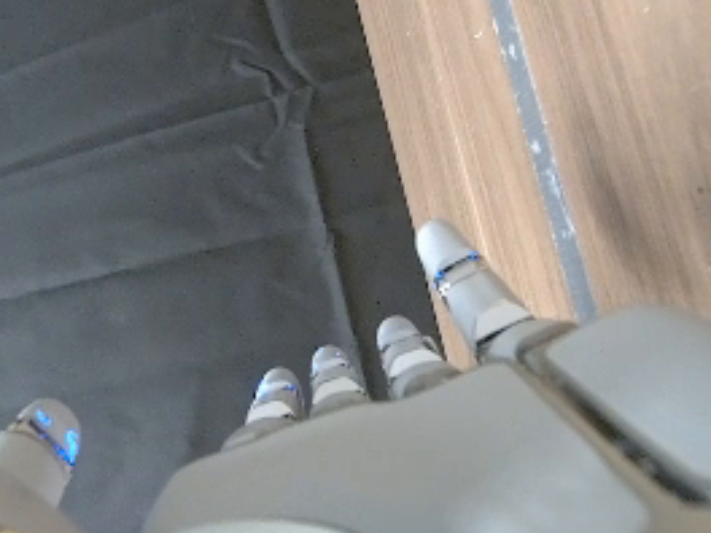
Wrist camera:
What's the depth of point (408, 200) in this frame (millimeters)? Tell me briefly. The depth is 499 mm.
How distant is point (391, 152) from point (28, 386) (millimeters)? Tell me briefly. Best guess: 349 mm.
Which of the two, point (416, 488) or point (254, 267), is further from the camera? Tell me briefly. Point (254, 267), I'd say.
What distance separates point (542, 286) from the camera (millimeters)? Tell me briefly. About 284 mm from the camera.
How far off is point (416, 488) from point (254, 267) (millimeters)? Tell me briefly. Estimated: 431 mm.
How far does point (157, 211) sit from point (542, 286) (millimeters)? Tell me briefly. Straight line: 320 mm.
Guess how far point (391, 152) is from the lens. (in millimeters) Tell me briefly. Roughly 502 mm from the viewpoint.
